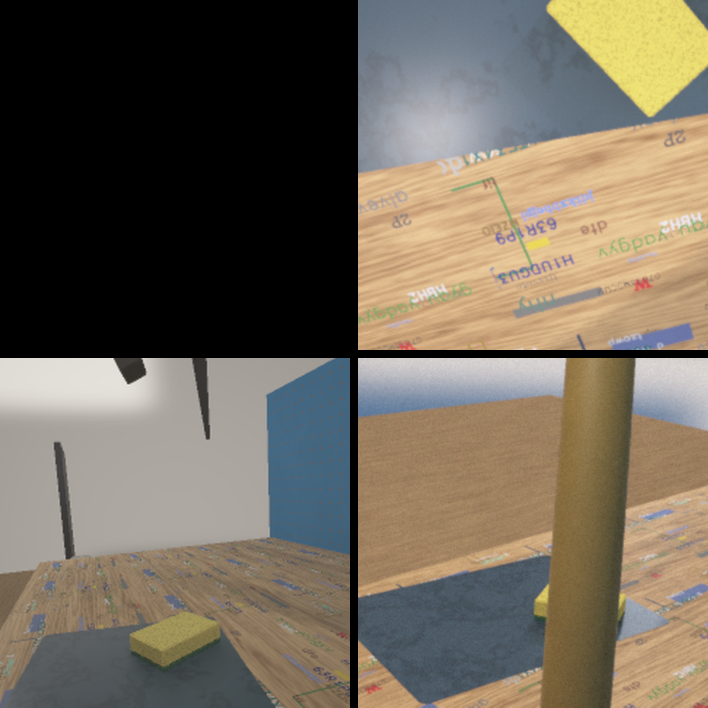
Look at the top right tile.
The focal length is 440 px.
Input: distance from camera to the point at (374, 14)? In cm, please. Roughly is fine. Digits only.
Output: 36
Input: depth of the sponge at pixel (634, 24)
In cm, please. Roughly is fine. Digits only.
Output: 31
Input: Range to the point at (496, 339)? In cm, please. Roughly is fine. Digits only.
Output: 47
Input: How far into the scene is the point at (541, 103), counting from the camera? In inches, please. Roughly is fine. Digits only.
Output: 15
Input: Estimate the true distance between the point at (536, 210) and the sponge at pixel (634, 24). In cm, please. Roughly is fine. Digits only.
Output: 18
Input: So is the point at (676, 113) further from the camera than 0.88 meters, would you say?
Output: no
